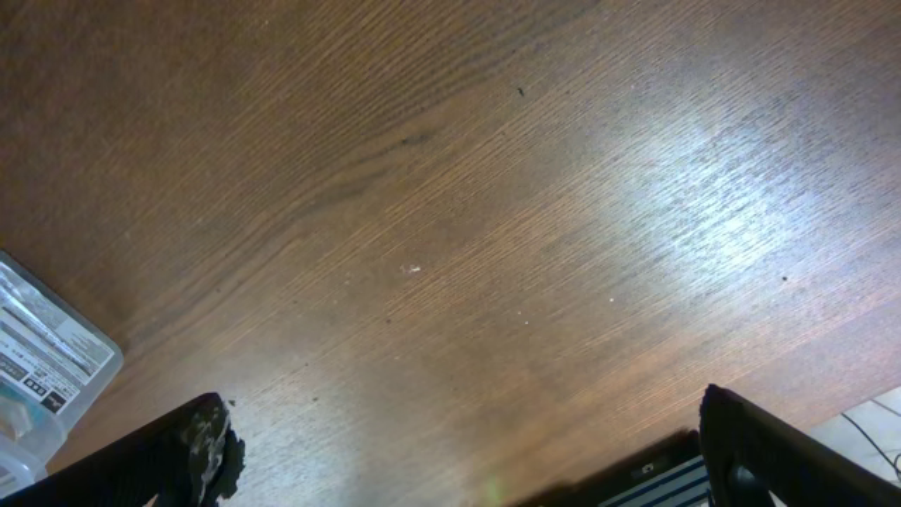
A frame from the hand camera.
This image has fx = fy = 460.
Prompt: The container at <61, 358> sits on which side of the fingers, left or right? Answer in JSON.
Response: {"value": "left"}

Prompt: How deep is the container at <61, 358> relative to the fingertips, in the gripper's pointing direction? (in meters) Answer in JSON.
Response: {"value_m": 0.143}

